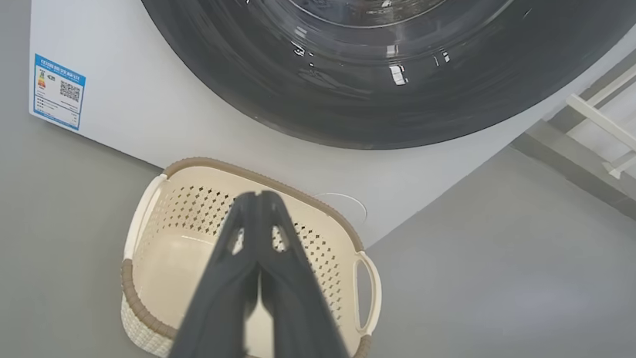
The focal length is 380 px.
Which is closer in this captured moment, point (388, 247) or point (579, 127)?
point (388, 247)

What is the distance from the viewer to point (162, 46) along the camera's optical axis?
1.244 ft

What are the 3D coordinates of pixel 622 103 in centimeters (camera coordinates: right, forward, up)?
(105.4, 139.7, 26.7)

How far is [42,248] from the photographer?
0.40m

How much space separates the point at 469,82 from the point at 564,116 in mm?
1340

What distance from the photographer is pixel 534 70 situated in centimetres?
35.8

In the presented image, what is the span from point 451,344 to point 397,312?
11.0 centimetres

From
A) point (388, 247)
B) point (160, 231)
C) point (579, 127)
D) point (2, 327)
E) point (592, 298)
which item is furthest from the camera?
point (579, 127)

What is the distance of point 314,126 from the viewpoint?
409 mm

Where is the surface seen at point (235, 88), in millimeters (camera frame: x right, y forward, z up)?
(-85, 378, 93)

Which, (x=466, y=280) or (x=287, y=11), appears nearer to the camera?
(x=287, y=11)

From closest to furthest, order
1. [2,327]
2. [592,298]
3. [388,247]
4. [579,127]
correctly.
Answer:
[2,327] → [388,247] → [592,298] → [579,127]

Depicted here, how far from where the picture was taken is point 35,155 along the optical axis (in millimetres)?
454

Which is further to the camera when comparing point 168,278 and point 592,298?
point 592,298

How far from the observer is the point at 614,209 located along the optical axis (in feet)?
4.89

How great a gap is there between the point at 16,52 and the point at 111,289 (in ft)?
1.34

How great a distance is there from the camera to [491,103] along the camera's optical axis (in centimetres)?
38.2

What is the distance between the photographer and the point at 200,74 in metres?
0.37

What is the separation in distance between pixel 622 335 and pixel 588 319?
0.12m

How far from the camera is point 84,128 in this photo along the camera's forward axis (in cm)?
47.4

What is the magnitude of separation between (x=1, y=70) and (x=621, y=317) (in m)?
1.44

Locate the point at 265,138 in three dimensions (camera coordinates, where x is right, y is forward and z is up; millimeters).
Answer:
(-68, 480, 51)

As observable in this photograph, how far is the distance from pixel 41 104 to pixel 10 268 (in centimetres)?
21.0
